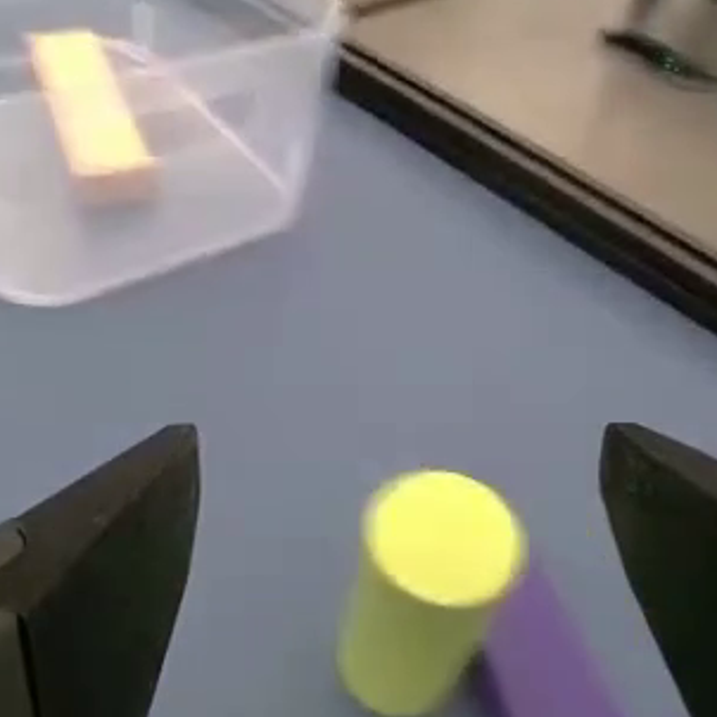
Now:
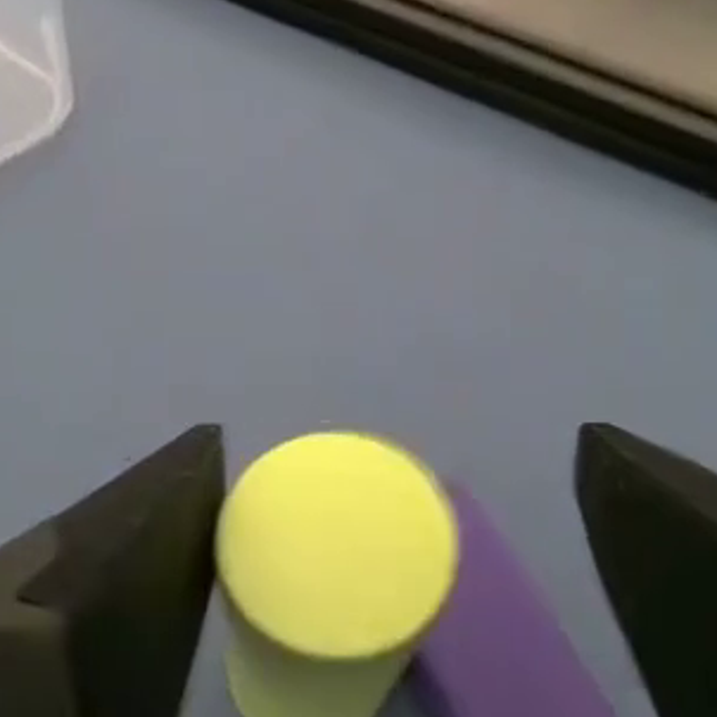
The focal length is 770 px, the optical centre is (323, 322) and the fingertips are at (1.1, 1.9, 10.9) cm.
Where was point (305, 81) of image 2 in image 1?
[480, 230]
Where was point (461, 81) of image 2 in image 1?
[603, 250]
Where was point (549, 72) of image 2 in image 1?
[678, 257]
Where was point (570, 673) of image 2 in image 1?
[607, 704]
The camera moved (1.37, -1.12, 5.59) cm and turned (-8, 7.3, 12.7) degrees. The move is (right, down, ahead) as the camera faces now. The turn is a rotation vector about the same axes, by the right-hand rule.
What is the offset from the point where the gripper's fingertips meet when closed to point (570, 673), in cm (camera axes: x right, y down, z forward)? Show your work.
Same point in image 1: (607, 704)
Lens distortion: small
Corrected for the turn = (607, 704) rotated by (8, -7.3, -12.7) degrees = (547, 513)
Shift in y = 513 - 673 = -160 px
Pixels from centre = 513 - 322 = 191 px
Depth = (focal length · move down - pixels from centre · move ahead) / shift = (770 · (-1.12) - 191 · 5.59) / (-160) = (-862.4 - 1067.69) / (-160) = -1930.09 / (-160) = 12.1 cm
Right of the camera = (x - centre x) · depth / focal length = (570 - 323) · 12.1 / 770 = 3.9 cm
Down from the camera = (y - centre y) · depth / focal length = (673 - 322) · 12.1 / 770 = 5.5 cm
Offset = (right, down, depth) - fingertips = (3.9, 5.5, 12.1) - (1.1, 1.9, 10.9) = (2.8, 3.6, 1.2) cm
Between the fingers? no
